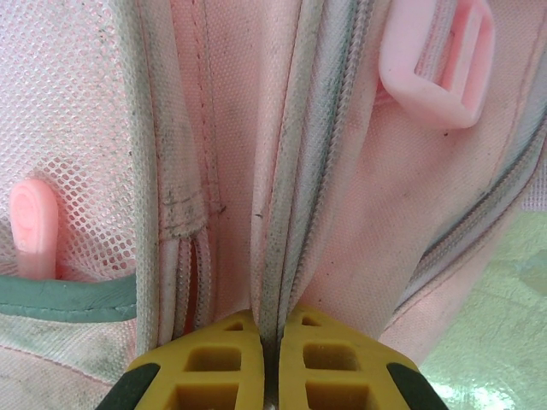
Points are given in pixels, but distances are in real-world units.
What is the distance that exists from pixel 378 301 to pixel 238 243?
45 mm

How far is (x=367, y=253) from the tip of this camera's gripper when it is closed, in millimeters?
34

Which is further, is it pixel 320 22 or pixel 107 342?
pixel 107 342

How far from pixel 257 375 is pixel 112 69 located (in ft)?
0.256

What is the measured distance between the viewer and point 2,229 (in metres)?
0.100

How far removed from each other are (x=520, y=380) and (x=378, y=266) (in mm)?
95

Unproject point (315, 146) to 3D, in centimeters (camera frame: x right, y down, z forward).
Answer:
(0.9, -1.3, 7.3)

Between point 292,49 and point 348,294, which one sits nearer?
point 292,49

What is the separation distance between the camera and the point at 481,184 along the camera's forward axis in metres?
0.098

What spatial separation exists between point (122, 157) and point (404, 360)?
8.2 centimetres

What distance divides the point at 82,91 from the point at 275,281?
0.070 meters

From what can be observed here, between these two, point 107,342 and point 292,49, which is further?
point 107,342

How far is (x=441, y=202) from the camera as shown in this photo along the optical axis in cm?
9.8

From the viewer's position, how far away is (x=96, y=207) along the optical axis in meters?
0.093

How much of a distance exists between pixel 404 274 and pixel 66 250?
0.334ft

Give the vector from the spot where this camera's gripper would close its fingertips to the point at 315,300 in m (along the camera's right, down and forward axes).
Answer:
(0.011, -0.008, 0.003)

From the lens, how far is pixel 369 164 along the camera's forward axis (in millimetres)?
97

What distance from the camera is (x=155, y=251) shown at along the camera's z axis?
72mm

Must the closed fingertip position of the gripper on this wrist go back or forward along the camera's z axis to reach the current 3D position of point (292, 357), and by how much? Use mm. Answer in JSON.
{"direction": "back", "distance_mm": 27}

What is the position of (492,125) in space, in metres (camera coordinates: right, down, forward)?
(0.062, -0.023, 0.094)

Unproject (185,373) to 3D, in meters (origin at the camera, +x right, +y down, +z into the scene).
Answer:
(-0.016, 0.031, 0.061)

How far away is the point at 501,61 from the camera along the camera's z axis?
9.2 centimetres

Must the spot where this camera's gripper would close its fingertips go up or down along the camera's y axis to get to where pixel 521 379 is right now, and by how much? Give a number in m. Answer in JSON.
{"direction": "down", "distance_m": 0.036}

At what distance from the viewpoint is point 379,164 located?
97 mm

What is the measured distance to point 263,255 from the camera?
78 mm
